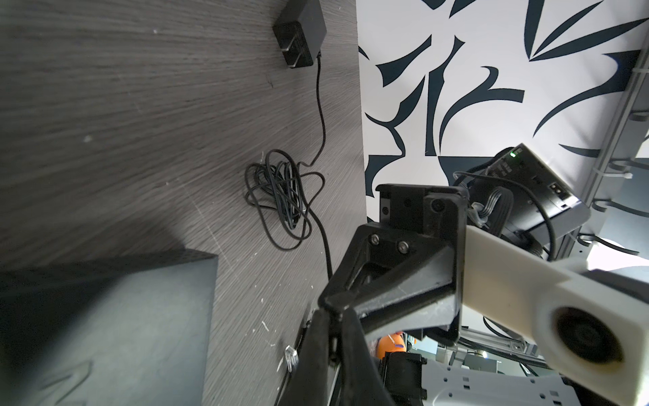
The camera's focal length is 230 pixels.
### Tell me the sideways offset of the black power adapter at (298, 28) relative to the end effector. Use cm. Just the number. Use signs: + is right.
-2.4

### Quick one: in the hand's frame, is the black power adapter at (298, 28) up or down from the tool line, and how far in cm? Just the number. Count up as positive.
11.7

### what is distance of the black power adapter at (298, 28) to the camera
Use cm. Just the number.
18.2

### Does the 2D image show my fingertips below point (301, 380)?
no

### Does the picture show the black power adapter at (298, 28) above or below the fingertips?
above

